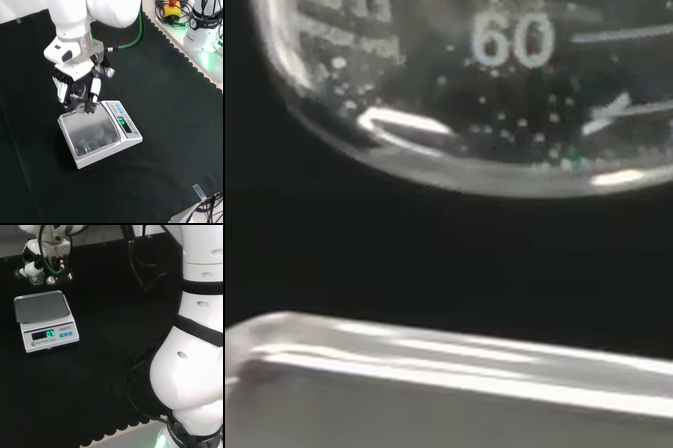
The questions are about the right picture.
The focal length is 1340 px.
Between point [234, 16] and point [539, 400], the one that comes first in depth is point [539, 400].
Point [234, 16] and point [409, 338] are 13.6 inches apart.
The camera is separated from point [349, 435] by 9.8 inches.
